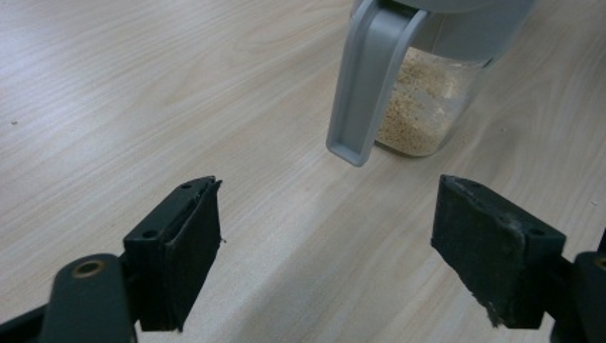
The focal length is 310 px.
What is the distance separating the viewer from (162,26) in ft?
0.85

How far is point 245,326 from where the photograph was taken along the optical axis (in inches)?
5.12

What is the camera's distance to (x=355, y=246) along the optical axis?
0.15 m

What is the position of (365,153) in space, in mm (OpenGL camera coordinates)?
(29, 8, -145)

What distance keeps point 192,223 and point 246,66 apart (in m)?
0.18

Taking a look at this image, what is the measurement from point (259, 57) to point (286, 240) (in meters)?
0.15

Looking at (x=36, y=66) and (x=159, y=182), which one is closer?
(x=159, y=182)

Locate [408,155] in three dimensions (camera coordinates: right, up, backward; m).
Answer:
(0.063, 0.010, -0.187)

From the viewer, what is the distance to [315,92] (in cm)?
21.7

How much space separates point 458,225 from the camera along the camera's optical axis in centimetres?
8.7

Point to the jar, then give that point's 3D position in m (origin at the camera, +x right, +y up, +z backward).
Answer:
[420, 107], at (0.059, 0.032, -0.156)

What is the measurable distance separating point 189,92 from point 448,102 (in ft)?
0.53

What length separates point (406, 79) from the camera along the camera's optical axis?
0.482 feet

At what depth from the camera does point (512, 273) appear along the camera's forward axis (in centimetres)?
6.7

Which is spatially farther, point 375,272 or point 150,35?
point 150,35

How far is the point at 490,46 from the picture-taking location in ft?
0.41

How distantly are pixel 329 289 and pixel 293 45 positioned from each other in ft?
0.63
